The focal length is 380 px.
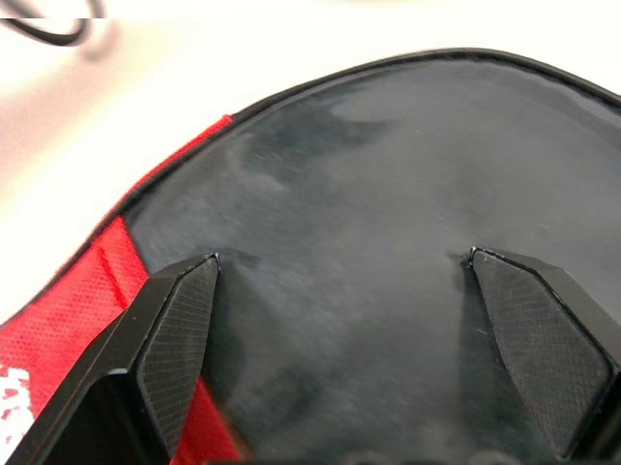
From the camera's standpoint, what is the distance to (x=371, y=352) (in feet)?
0.313

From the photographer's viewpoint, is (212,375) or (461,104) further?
(461,104)

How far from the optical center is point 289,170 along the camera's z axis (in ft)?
0.385

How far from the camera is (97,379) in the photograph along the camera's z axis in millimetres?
57

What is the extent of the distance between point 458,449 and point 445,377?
1.6 centimetres

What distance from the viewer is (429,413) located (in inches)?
3.49

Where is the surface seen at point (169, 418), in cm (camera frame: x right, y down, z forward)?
(-2.4, 3.3, 6.8)

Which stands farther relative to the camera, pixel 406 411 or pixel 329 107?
pixel 329 107

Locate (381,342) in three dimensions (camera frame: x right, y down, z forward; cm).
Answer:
(1.9, 2.8, 9.7)

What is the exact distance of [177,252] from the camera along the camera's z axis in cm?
10.4

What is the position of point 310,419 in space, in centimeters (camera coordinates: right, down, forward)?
(0.1, 4.3, 8.8)

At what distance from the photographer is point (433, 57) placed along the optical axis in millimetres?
129

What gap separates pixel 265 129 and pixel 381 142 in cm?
3.7

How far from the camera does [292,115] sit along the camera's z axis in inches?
4.88

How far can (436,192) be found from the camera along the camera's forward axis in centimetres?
11.5

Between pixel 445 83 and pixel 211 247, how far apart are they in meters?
0.093

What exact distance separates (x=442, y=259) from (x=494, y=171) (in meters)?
0.034

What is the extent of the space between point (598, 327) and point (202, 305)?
0.078 metres

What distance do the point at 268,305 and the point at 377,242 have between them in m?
0.036

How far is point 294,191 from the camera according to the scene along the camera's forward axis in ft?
0.378
